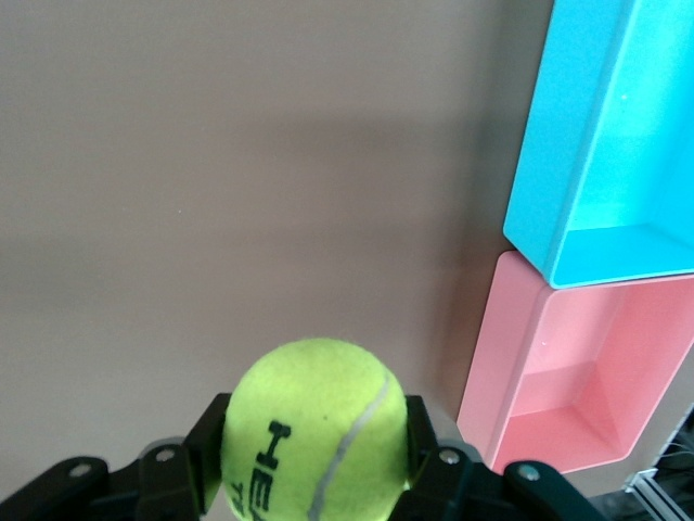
| camera range to the spot at pixel <336, 181> | 39.4 centimeters |
| camera depth of the spot at pixel <572, 90> | 36.1 centimeters |
| z offset the spot at pixel <413, 277> from the spot at pixel <437, 125> | 7.7 centimeters |
| larger camera distance the spot at pixel <246, 294> or the spot at pixel <502, 339> | The spot at pixel <502, 339> |
| the spot at pixel <205, 403> observed depth | 47.5 centimeters |
| the spot at pixel <205, 403> to the spot at pixel <336, 181> dist | 29.2 centimeters |
| real distance the spot at pixel <246, 294> to the spot at pixel <437, 125> | 24.9 centimeters |
